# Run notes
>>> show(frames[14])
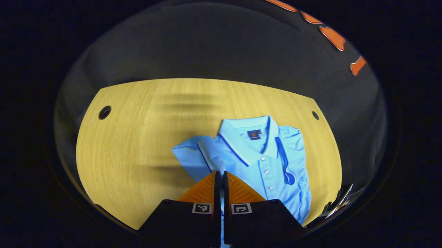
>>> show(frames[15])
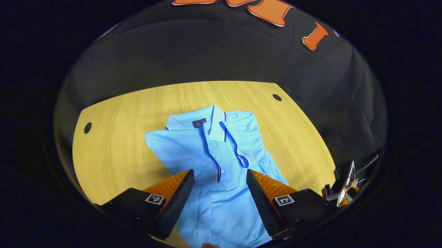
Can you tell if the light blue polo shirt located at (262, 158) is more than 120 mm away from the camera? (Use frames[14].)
yes
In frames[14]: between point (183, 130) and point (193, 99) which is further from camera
point (193, 99)
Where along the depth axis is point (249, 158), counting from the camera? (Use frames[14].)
about 222 mm
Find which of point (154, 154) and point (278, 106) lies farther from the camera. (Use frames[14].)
point (278, 106)
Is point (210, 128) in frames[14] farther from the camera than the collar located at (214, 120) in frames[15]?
no
